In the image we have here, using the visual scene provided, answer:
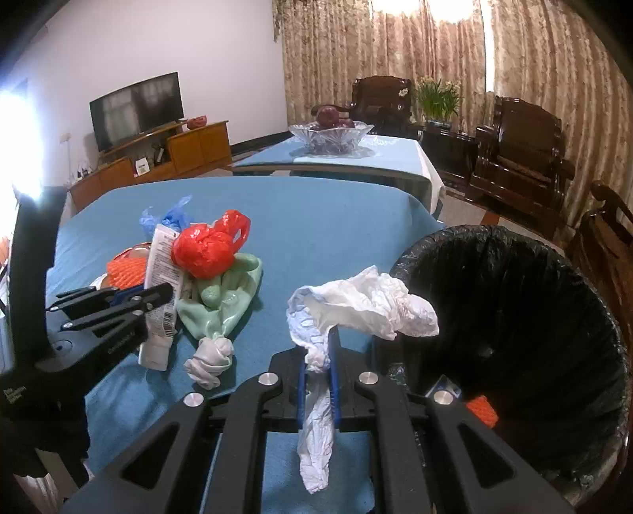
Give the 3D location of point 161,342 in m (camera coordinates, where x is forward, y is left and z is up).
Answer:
(0.158, 0.123, -0.058)

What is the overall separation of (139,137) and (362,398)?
305.5 centimetres

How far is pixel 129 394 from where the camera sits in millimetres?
149

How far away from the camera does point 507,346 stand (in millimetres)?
286

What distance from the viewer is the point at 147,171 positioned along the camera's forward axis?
2.119m

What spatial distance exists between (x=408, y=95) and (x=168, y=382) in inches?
113.46

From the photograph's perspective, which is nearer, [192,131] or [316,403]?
[316,403]

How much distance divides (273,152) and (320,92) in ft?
9.778

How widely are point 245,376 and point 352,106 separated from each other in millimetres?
3051

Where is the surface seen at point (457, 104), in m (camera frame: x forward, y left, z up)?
(1.723, -1.431, 1.679)

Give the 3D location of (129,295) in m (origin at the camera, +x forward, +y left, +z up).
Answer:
(0.139, 0.137, -0.019)

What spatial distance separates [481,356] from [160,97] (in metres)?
3.352

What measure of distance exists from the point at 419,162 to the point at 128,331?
2.414 feet

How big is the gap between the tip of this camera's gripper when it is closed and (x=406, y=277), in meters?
0.111

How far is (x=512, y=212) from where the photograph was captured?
1392 mm

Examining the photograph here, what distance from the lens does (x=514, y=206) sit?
1.300 m

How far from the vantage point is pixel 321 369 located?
10.4cm

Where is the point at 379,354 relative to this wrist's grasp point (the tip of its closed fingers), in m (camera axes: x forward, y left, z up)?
(0.022, -0.040, -0.020)

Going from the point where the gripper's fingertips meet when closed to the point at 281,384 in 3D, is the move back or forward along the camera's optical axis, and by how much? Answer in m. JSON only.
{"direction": "back", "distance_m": 0.051}

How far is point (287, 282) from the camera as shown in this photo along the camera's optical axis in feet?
0.840

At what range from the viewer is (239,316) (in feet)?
0.671

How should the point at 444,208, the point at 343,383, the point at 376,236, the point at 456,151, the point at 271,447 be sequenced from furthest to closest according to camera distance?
the point at 456,151
the point at 444,208
the point at 376,236
the point at 271,447
the point at 343,383

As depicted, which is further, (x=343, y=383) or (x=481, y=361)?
(x=481, y=361)

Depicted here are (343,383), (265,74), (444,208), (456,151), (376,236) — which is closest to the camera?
(343,383)

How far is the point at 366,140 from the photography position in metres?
0.880

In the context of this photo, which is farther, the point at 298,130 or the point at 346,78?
the point at 346,78

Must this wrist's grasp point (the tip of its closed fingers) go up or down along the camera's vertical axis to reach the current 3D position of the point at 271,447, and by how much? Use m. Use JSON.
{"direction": "down", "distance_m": 0.082}
